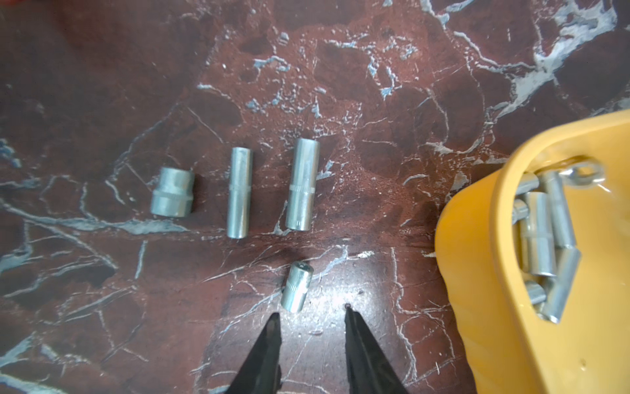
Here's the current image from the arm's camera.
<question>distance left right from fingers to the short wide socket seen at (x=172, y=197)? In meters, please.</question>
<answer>0.072 to the left</answer>
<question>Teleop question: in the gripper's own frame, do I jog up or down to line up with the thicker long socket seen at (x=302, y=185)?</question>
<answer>up</answer>
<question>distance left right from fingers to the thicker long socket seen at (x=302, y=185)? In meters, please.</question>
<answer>0.007 to the left</answer>
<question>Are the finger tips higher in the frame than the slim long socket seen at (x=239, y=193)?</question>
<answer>No.</answer>
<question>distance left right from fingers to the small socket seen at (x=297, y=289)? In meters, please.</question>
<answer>0.010 to the left</answer>
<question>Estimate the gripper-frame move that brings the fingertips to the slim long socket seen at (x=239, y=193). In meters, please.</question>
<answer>0.041 to the left, 0.035 up, 0.047 forward</answer>
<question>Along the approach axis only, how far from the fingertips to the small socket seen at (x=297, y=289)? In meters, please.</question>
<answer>0.029</answer>
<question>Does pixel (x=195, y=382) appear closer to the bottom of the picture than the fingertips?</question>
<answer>Yes.</answer>
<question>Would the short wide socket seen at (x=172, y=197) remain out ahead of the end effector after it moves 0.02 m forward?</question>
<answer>Yes.</answer>
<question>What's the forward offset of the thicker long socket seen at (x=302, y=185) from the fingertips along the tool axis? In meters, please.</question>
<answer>0.050</answer>
